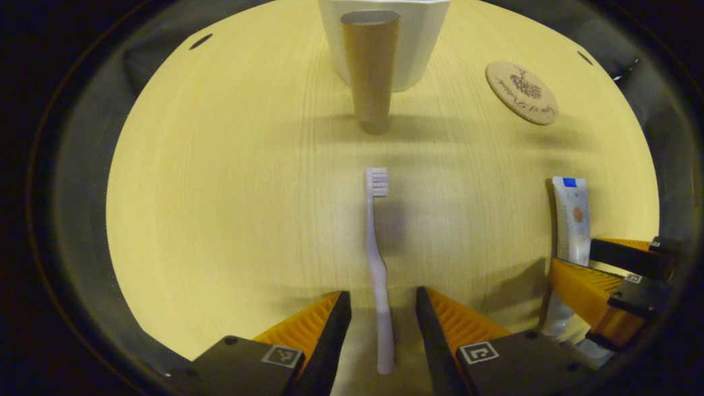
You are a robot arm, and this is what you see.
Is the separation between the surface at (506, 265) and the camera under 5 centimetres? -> no
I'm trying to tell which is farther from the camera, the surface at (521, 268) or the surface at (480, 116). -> the surface at (480, 116)
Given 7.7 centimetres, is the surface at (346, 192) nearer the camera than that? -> no
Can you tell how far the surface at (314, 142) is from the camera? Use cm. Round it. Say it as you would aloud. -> fifteen centimetres
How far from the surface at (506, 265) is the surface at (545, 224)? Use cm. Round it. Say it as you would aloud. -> five centimetres
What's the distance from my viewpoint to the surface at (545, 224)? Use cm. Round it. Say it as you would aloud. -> twelve centimetres
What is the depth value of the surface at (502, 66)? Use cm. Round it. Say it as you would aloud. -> fourteen centimetres
